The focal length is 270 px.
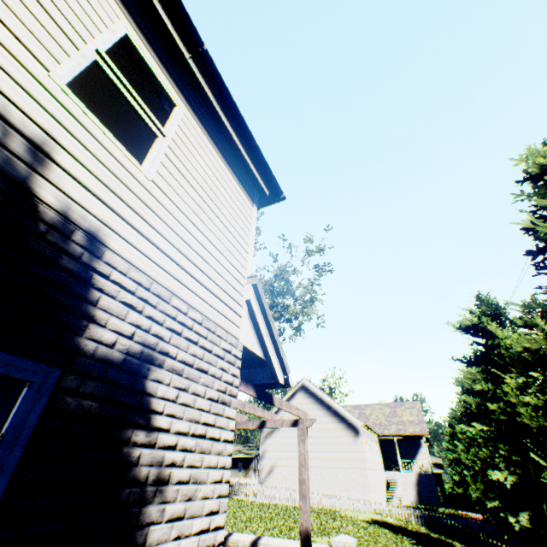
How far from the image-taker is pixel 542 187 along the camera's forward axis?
20.8ft

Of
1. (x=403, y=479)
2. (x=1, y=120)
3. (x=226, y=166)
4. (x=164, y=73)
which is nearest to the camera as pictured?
(x=1, y=120)

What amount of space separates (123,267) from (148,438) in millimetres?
1383

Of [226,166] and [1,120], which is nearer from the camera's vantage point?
[1,120]

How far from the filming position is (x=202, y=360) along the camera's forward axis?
2.94 metres

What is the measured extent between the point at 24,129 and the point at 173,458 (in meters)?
2.71

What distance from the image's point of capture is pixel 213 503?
2605mm

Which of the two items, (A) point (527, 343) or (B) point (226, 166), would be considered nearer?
(B) point (226, 166)

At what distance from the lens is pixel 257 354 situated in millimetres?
4078

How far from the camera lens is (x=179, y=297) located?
2.83 m

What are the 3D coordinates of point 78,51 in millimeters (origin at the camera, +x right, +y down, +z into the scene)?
(-1703, -1934, 2385)

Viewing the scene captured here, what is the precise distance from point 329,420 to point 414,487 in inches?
494

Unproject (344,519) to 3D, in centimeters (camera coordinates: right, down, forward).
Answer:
(438, 1508, 1678)

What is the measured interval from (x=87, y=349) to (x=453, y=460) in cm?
5126

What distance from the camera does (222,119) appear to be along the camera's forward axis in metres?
4.49

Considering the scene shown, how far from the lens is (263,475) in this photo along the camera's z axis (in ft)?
85.4

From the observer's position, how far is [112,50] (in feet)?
12.4

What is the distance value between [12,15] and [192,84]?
8.06 ft

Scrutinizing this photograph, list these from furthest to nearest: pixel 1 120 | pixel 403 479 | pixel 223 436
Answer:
pixel 403 479 → pixel 223 436 → pixel 1 120

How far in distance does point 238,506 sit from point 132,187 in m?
24.6

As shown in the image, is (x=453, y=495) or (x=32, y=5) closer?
(x=32, y=5)

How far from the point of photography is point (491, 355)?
44.2ft

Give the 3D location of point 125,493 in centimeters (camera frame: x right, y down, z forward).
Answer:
(-103, 152, 189)
